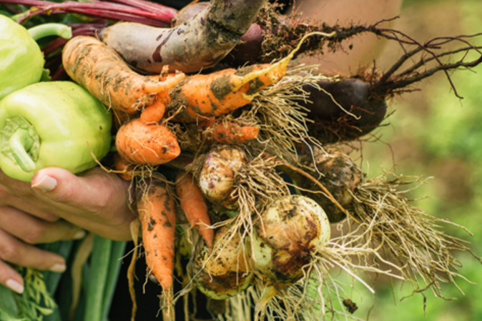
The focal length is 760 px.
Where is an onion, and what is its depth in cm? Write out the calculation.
Location: (289, 238)
Edge pixels: (267, 279), (310, 199)
Size in pixels = √((310 - 267)² + (279 - 199)²) = 91 px
True size ≈ 5.9 cm
Depth = focal length × true size / size in pixels = 760 × 5.9 / 91 = 49.3 cm
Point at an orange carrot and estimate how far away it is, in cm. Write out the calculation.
Location: (178, 85)
Edge pixels: (63, 67), (275, 81)
Size in pixels = √((275 - 63)² + (81 - 67)²) = 212 px
True size ≈ 14.0 cm
Depth = focal length × true size / size in pixels = 760 × 14.0 / 212 = 50.2 cm
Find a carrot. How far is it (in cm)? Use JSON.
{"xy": [161, 267], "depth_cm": 51.7}
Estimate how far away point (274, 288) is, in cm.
51.3
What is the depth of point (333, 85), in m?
0.531
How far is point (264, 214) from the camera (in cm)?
49.9
